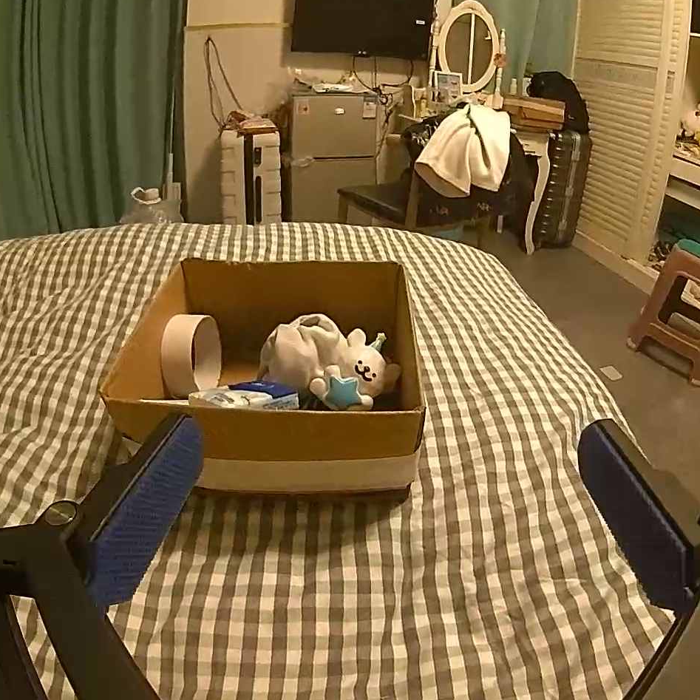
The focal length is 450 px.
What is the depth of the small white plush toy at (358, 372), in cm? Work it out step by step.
Actual span ≈ 4.4 cm
Edge pixels: (340, 357), (383, 392)
Apparent span = √((383 − 340)² + (392 − 357)²) = 55 px
Distance from the camera = focal length × actual span ÷ apparent span = 450 × 4.4 ÷ 55 = 36.0 cm
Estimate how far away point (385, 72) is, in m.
2.134
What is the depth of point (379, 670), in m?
0.205
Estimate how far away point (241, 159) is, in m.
1.731
